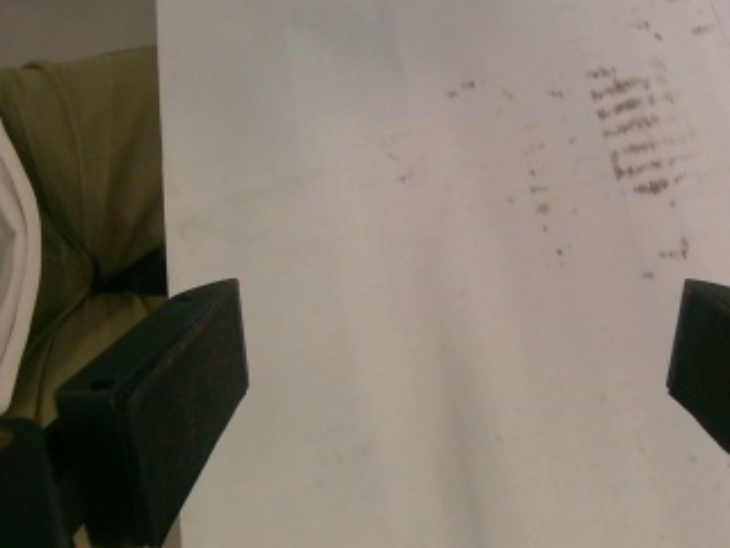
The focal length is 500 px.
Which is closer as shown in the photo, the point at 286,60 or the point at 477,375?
the point at 477,375

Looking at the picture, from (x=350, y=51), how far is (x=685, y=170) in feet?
0.595

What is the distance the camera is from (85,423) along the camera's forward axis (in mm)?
64

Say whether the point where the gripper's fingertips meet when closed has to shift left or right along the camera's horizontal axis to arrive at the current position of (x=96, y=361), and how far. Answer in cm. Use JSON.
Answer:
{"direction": "left", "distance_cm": 5.6}

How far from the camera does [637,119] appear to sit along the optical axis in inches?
9.27

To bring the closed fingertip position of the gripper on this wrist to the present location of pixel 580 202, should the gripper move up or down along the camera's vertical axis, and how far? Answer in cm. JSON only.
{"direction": "up", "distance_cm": 4.1}

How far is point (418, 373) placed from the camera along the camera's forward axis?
0.222 meters

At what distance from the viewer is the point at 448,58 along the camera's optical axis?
25.8cm

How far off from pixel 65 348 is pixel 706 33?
435 mm

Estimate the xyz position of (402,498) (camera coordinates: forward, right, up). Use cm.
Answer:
(21.0, 1.6, -9.6)

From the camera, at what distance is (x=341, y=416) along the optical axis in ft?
0.729

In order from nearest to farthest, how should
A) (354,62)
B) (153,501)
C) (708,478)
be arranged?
(153,501) < (708,478) < (354,62)

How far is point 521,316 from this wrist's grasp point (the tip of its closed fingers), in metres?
0.123

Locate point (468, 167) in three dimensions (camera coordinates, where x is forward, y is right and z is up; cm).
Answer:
(24.2, 5.2, 5.3)

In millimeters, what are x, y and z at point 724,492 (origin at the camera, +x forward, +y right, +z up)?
(192, 150, -91)

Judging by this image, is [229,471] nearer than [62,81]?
Yes

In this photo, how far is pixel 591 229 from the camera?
22.6 centimetres

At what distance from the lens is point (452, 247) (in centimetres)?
23.3

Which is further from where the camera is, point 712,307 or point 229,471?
point 229,471

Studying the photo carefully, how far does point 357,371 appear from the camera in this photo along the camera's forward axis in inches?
8.90

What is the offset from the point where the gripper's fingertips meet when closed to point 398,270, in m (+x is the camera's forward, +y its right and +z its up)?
(0.123, -0.003, 0.008)

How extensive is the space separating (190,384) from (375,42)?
0.237m

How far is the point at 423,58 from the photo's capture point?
10.23 inches

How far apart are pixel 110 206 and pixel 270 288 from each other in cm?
24.4

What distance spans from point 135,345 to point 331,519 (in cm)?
16.8

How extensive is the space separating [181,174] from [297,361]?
0.115m

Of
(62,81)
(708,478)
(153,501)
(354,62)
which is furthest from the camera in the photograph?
(62,81)
